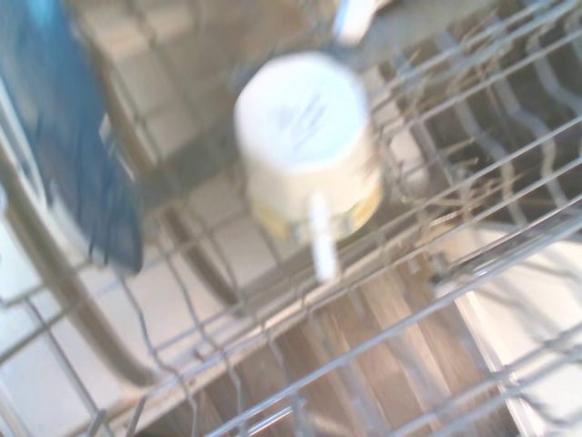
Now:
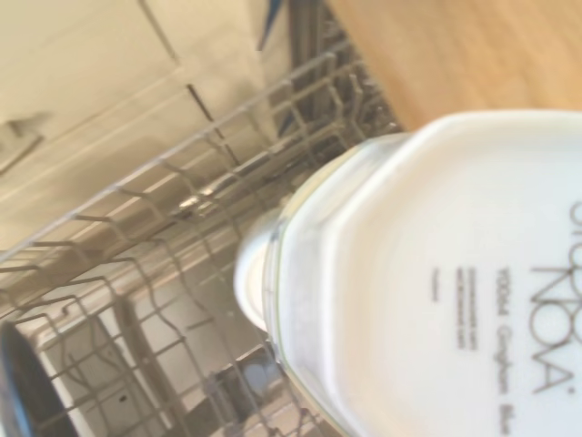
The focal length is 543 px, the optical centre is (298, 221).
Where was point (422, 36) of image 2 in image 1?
out of view
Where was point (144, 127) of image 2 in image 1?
out of view
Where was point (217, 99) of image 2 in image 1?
out of view
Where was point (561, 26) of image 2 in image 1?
out of view
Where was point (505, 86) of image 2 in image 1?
out of view
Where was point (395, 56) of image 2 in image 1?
out of view
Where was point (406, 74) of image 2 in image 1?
out of view
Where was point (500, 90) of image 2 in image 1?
out of view
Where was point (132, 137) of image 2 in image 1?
out of view
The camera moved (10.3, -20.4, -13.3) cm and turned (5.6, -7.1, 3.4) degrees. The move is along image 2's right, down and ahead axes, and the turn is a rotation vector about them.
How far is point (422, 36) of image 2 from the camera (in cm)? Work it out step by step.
In image 1: out of view, so can't triangulate
Estimated depth ~ 22.8 cm
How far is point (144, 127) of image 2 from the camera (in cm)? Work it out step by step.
In image 1: out of view, so can't triangulate
Estimated depth ~ 52.4 cm
